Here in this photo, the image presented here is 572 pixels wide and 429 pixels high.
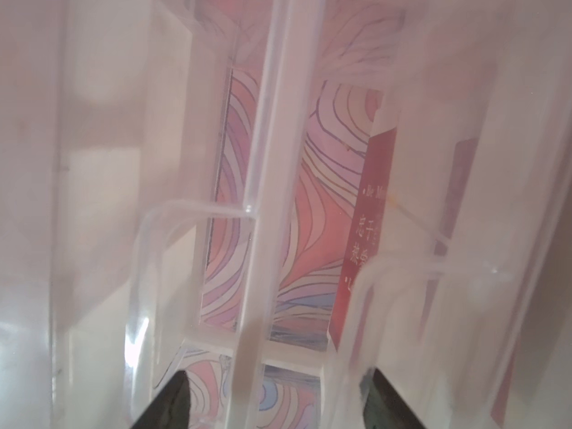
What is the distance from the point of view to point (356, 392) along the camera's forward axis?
0.113 metres

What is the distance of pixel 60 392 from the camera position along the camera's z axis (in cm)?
11.0

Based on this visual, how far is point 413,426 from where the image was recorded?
0.071 meters

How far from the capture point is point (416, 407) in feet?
0.472

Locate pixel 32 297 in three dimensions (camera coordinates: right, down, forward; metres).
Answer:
(-0.083, 0.025, 0.098)

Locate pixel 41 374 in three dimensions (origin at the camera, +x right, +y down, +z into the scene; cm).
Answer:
(-8.5, 5.2, 10.4)

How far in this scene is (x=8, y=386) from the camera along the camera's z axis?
0.103 metres

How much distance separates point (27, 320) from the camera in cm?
10.0

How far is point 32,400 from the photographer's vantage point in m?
0.105

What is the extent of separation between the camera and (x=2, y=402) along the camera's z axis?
0.104 metres

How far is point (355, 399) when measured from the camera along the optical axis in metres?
0.114
